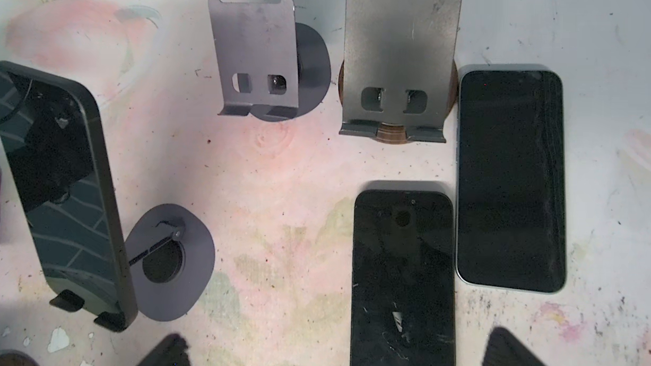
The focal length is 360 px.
Operator: If you counted objects on each side of the photo's vertical midline, which side's count, left or right, would include the grey-edged phone at pixel [510, 177]?
Robot: right
Operator: From the wrist camera's view, if the gripper slides right, is it moving toward or away from the grey-edged phone at pixel [510, 177]?
Robot: toward
Operator: After mirroring the image left-to-right, which would appear higher, the black phone at pixel [402, 307] or the grey-edged phone at pixel [510, 177]?
Robot: the grey-edged phone
